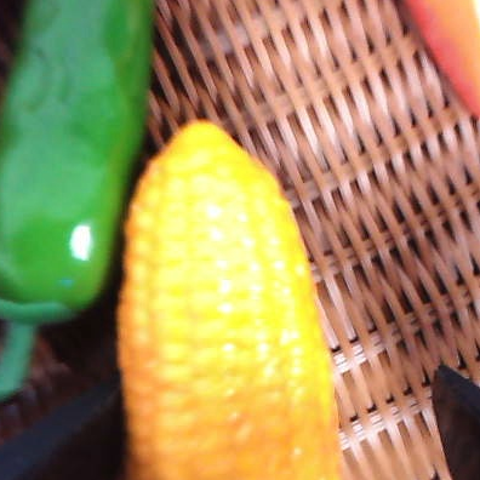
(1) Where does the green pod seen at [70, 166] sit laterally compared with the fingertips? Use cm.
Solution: From here, 4.7 cm left.
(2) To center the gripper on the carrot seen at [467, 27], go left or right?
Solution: My answer: right.
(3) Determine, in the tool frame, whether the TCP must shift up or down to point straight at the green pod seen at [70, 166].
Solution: Shift up.
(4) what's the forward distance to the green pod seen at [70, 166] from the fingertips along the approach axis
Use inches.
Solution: Something like 0.5 in.
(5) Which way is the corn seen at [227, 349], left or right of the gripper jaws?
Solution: Left, no doubt.
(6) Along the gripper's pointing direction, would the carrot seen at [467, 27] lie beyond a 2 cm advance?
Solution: Yes
